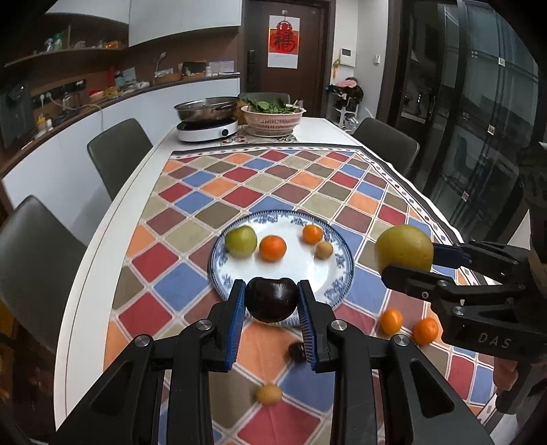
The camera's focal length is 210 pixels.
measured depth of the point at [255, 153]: 62.4 cm
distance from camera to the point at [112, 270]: 28.7 cm
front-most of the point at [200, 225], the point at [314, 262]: The point at [314, 262]
